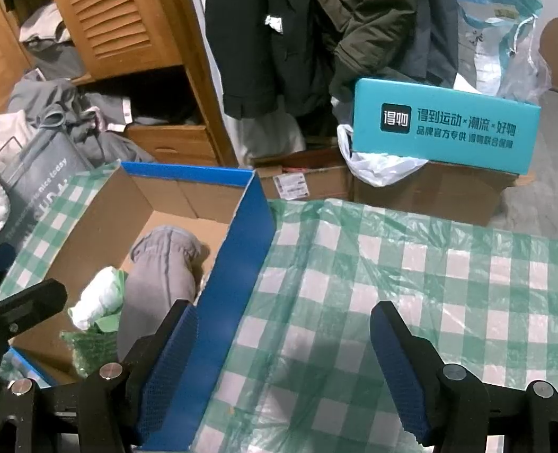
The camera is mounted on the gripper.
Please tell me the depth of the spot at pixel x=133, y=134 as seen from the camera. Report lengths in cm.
about 100.2 cm
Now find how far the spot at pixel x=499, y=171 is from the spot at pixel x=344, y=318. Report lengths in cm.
about 41.7 cm
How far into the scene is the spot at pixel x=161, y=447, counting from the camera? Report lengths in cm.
about 23.5 cm
